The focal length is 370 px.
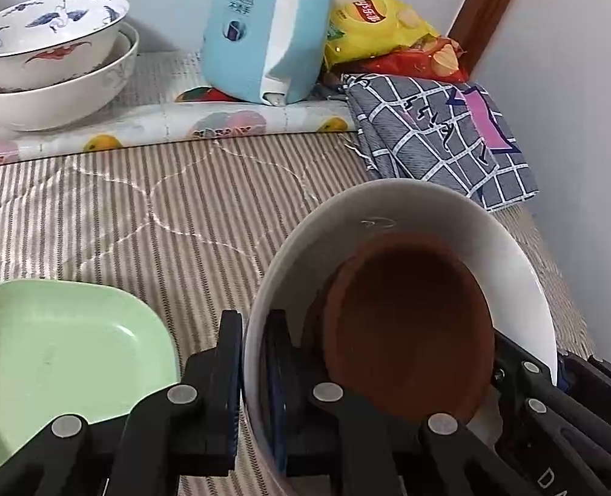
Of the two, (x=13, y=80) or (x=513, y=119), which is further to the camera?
(x=513, y=119)

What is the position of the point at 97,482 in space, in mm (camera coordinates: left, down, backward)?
(42, 52, -59)

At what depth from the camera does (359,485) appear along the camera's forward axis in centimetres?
5.6

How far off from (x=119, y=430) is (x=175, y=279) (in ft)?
0.691

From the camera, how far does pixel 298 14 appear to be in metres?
0.274

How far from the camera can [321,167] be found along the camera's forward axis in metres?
0.385

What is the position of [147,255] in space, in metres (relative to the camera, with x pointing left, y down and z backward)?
(0.122, 0.007, -0.272)

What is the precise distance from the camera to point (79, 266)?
24.7 centimetres

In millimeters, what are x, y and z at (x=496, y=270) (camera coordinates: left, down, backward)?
(-80, 10, -141)

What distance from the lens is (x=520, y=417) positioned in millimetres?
90

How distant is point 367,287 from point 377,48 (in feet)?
1.414

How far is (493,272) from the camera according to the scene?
0.142 metres

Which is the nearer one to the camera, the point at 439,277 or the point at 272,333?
the point at 272,333

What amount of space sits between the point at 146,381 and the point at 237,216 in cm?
16.2

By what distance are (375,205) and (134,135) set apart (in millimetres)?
273

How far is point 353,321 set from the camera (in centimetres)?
11.9

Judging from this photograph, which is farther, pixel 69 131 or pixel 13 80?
pixel 69 131

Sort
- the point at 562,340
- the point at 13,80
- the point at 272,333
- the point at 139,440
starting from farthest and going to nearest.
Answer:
the point at 562,340 > the point at 13,80 > the point at 272,333 > the point at 139,440

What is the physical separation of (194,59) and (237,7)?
0.474 feet

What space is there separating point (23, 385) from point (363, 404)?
21.9 centimetres

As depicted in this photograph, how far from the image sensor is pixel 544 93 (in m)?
0.509

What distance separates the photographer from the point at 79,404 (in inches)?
7.39

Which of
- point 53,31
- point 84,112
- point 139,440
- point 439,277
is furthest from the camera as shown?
point 53,31
